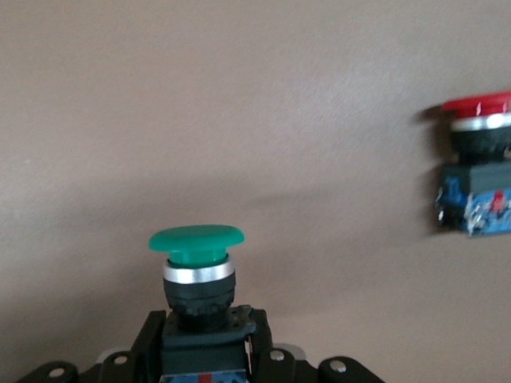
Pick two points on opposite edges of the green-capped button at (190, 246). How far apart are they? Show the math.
True span ~ 3.4 cm
Edges: (152, 249), (238, 244)
Span in pixels = sqrt((238 - 152)**2 + (249 - 244)**2) = 86 px
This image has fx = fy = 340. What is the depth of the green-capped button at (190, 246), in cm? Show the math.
Depth = focal length * true span / span in pixels = 340 * 3.4 / 86 = 13.4 cm
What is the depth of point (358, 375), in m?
0.103
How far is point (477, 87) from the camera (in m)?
0.206
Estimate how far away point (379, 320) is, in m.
0.224
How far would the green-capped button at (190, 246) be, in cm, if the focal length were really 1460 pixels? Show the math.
Depth = focal length * true span / span in pixels = 1460 * 3.4 / 86 = 57.7 cm
